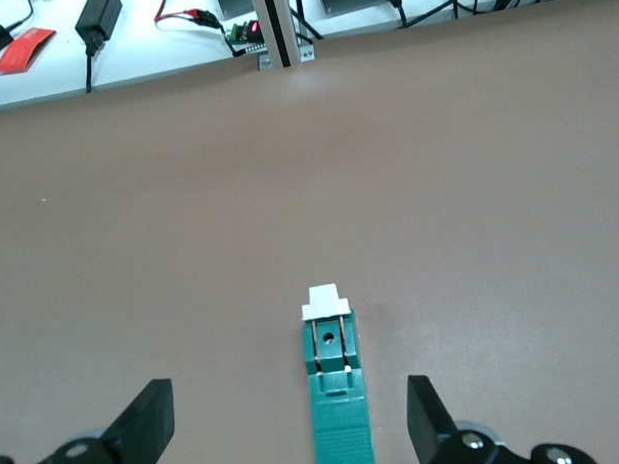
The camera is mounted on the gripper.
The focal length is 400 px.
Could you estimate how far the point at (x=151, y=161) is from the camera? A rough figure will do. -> 19 in
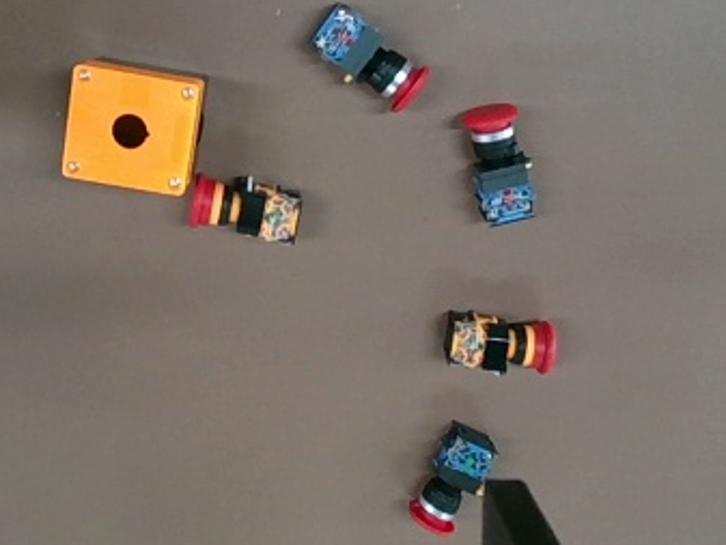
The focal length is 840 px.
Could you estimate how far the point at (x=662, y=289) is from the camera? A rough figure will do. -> 25 in
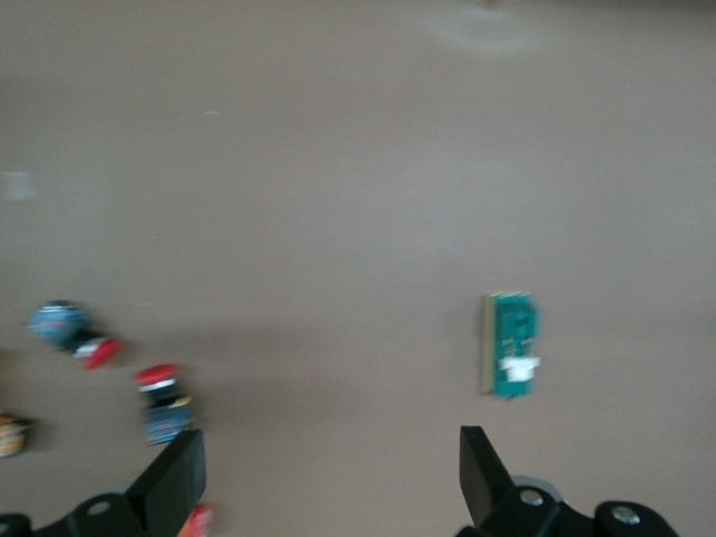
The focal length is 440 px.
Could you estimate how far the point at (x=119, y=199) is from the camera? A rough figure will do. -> 18 in
